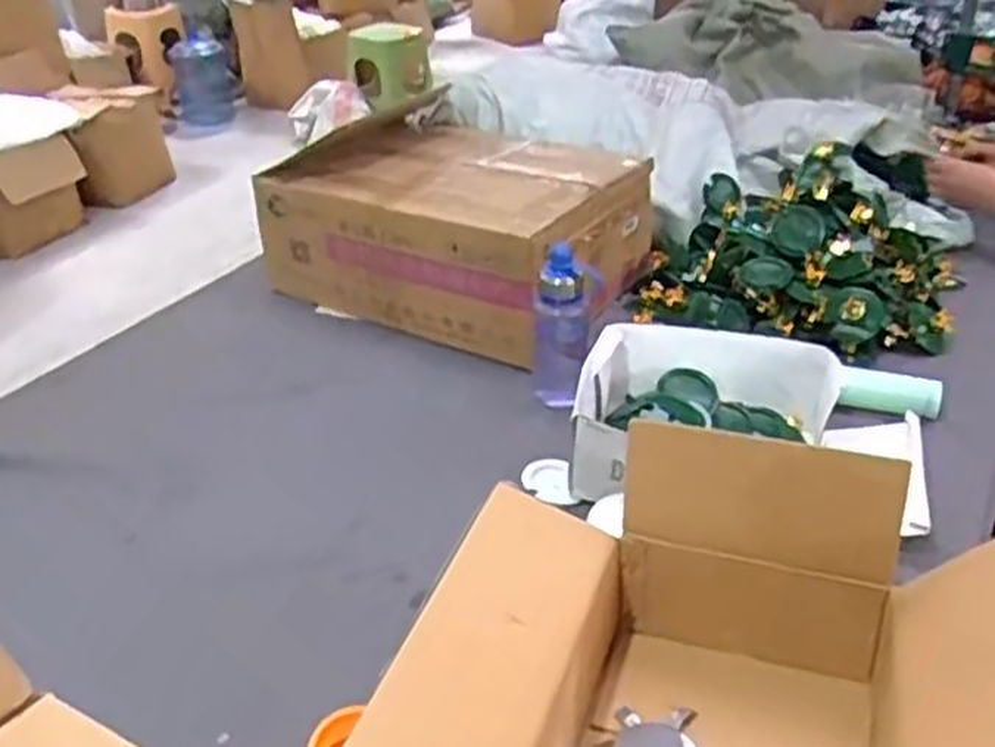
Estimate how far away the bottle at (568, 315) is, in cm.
122.9
